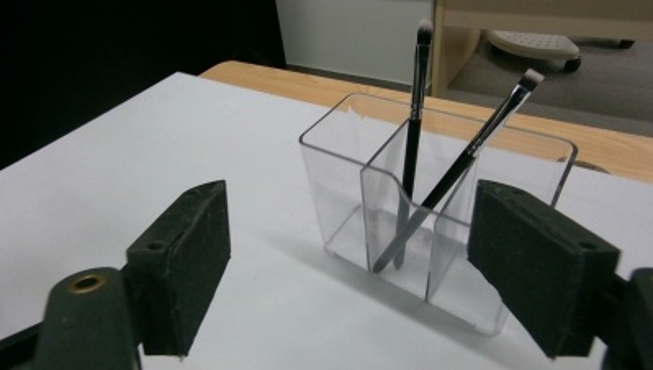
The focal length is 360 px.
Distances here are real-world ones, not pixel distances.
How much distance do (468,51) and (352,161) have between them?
177.8cm

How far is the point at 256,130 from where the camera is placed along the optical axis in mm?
403

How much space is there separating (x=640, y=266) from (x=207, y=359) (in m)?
0.276

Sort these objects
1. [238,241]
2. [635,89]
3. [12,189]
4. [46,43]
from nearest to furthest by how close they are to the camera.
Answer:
1. [238,241]
2. [12,189]
3. [46,43]
4. [635,89]

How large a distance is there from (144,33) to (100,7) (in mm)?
160

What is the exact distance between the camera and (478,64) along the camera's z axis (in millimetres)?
1697

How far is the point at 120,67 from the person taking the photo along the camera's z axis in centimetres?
120.4

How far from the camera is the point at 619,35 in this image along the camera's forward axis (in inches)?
42.14

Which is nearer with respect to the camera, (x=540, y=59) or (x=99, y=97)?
(x=99, y=97)

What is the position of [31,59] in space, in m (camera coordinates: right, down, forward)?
(-0.841, -0.357, 0.983)

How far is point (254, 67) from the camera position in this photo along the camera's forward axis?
0.584 m

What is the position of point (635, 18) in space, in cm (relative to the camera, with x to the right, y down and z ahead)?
(88.4, -47.6, 102.8)

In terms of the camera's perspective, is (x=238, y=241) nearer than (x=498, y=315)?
No

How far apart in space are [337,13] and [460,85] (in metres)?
0.621

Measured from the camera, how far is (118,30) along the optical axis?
116.1cm

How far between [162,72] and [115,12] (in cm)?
25.7

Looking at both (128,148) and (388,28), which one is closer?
(128,148)

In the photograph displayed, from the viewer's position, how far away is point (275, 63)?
1556 millimetres

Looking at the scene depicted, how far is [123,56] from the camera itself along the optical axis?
1.200 meters

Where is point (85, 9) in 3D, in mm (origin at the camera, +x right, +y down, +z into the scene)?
(-740, -542, 1061)

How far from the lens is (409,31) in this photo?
1.373 metres

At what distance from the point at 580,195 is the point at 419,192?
138 mm

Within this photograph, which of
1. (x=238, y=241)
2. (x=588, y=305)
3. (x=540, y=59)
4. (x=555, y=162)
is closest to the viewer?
(x=588, y=305)
